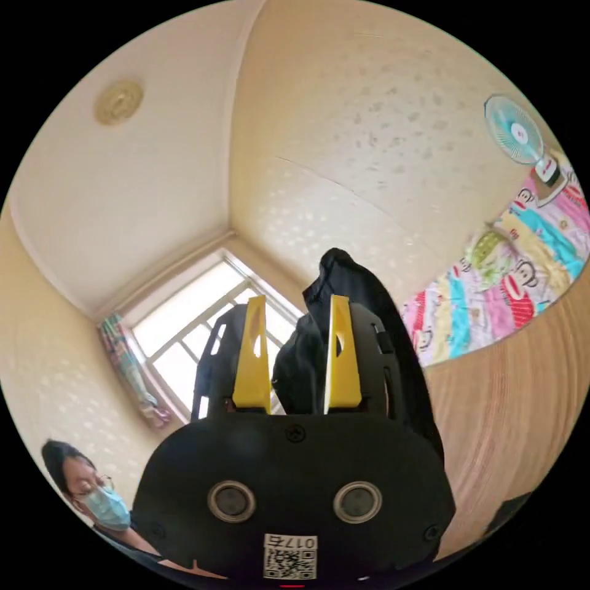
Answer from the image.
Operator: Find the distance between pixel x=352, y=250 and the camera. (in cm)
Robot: 138.5 cm.
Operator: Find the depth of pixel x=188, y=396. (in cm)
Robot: 154.6 cm.
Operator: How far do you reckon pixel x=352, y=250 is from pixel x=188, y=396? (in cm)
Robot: 224.1 cm.
